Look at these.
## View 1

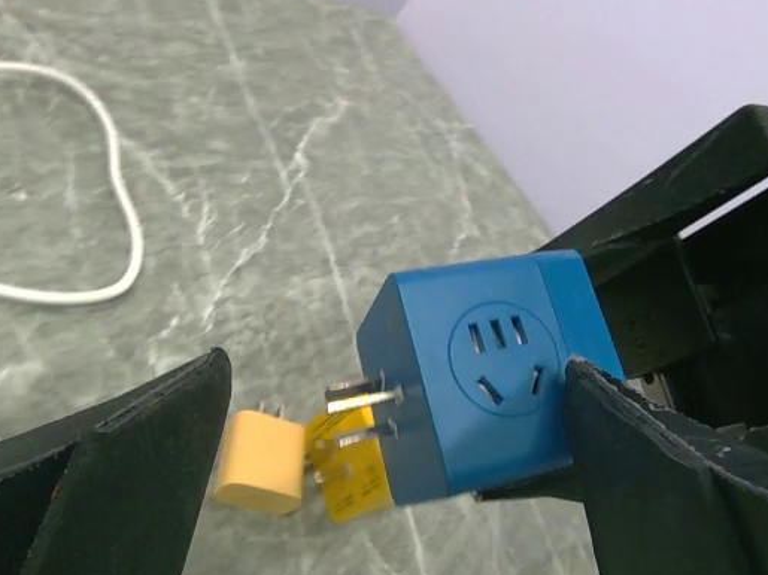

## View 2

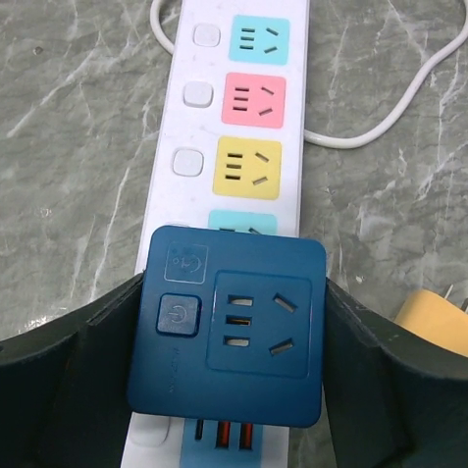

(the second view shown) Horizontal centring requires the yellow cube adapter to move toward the left.
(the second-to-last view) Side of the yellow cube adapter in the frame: left.
